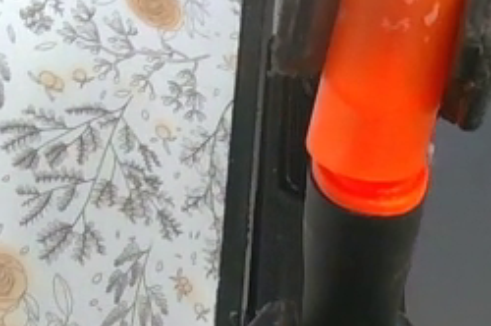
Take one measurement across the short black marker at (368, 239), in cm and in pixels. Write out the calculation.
True size ~ 1.5 cm
Edges: (306, 227), (412, 249)
Size in pixels = sqrt((412 - 306)**2 + (249 - 227)**2) = 108 px
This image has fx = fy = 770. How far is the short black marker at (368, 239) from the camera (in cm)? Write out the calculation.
Distance = focal length * true size / size in pixels = 770 * 1.5 / 108 = 10.7 cm
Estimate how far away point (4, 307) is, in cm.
34.0
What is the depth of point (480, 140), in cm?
69.4
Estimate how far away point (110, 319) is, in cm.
37.2
